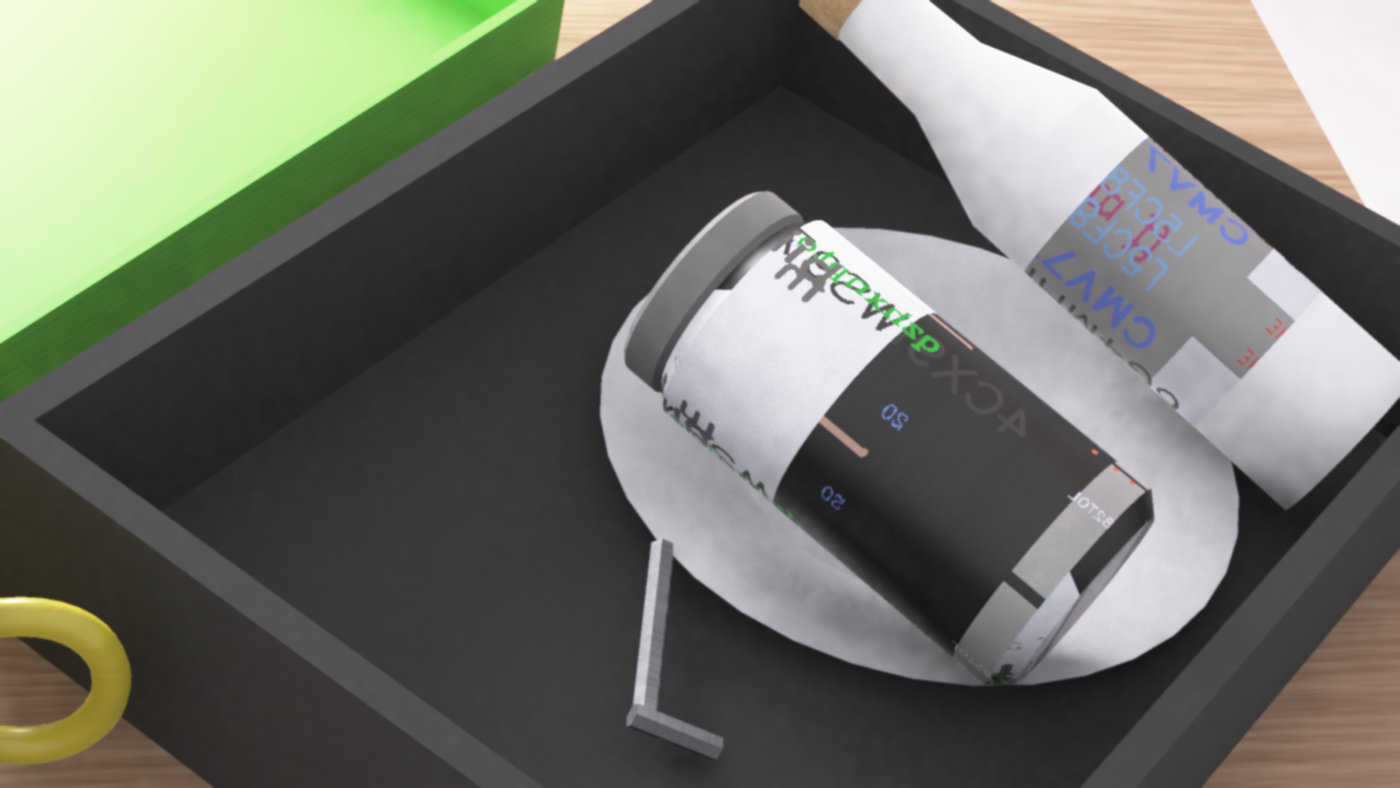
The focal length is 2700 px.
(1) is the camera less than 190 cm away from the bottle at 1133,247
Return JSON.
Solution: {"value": true}
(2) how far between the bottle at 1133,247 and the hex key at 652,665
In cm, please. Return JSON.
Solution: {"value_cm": 21.4}
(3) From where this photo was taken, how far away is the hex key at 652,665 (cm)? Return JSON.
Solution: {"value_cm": 77.6}
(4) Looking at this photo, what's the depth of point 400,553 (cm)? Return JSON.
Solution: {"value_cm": 81.6}
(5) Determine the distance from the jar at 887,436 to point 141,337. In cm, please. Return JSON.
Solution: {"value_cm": 21.2}
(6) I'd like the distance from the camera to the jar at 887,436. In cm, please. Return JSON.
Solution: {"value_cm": 76.0}
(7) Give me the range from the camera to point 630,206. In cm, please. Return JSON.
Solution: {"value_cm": 95.8}
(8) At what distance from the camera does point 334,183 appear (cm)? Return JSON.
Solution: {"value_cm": 92.7}
